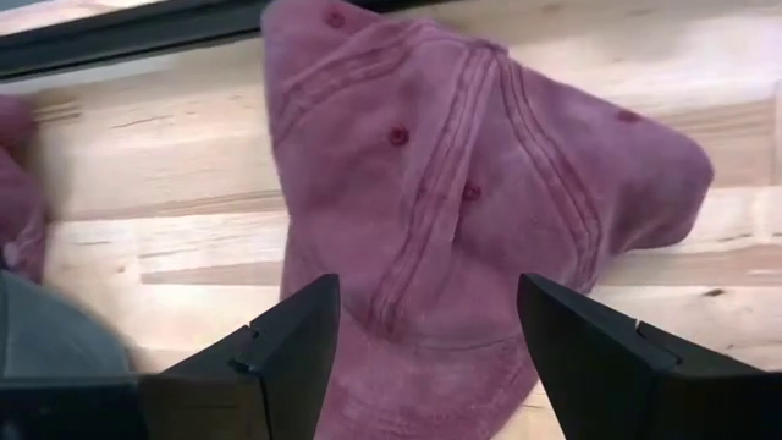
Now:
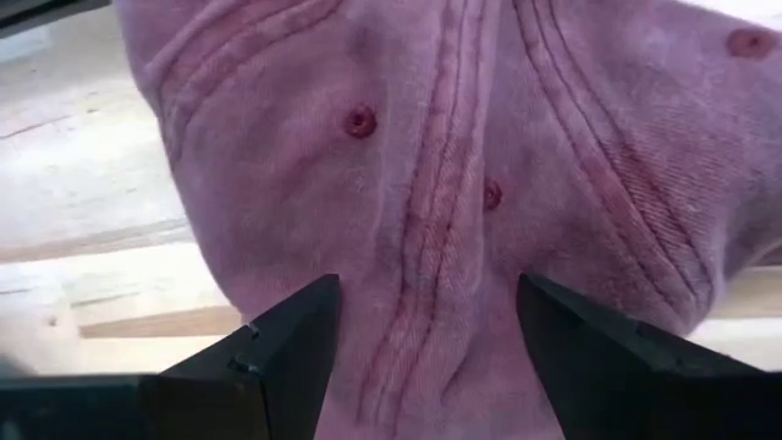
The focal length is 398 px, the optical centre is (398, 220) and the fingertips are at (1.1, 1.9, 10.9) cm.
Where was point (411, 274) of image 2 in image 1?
[415, 227]
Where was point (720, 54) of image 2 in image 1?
[612, 120]
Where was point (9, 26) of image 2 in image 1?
[149, 52]
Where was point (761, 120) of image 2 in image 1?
[634, 152]
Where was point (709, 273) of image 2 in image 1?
[601, 238]
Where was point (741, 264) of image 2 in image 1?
[621, 243]
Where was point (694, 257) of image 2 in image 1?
[597, 227]
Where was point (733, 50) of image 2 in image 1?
[619, 119]
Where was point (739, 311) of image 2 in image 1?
[618, 280]
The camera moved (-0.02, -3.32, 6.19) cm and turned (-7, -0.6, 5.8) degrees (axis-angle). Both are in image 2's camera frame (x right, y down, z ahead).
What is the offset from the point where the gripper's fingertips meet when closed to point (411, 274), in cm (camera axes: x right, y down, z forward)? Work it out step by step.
In image 1: (415, 227)
Lens distortion: small
Corrected for the turn = (415, 227) rotated by (7, 0.6, -5.8) degrees = (417, 176)
Shift in y = 176 − 274 = -98 px
Pixels from centre = 176 − 220 = -44 px
Depth = (focal length × move down − pixels from centre × move ahead) ÷ shift = (398 × (-3.32) − (-44) × 6.19) ÷ (-98) = (-1321.36 − (-272.36)) ÷ (-98) = -1049 ÷ (-98) = 10.7 cm
Right of the camera = (x − centre x) × depth ÷ focal length = (411 − 398) × 10.7 ÷ 398 = 0.3 cm
Down from the camera = (y − centre y) × depth ÷ focal length = (274 − 220) × 10.7 ÷ 398 = 1.5 cm
Offset = (right, down, depth) − fingertips = (0.3, 1.5, 10.7) − (1.1, 1.9, 10.9) = (-0.8, -0.4, -0.2) cm
Between the fingers? yes
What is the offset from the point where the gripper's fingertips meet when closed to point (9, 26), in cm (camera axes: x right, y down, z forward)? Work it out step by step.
In image 1: (149, 52)
Lens distortion: small
Corrected for the turn = (149, 52) rotated by (7, 0.6, -5.8) degrees = (122, 21)
Shift in x = 122 − 9 = 113 px
Pixels from centre = 122 − 398 = -276 px
Depth = (focal length × move right − pixels from centre × move ahead) ÷ shift = (398 × (-0.02) − (-276) × 6.19) ÷ 113 = (-7.96 − (-1708.44)) ÷ 113 = 1700.48 ÷ 113 = 15.0 cm
Right of the camera ≈ -14.8 cm
Down from the camera ≈ -7.4 cm
Offset = (right, down, depth) − fingertips = (-14.8, -7.4, 15.0) − (1.1, 1.9, 10.9) = (-15.9, -9.3, 4.1) cm
Between the fingers? no
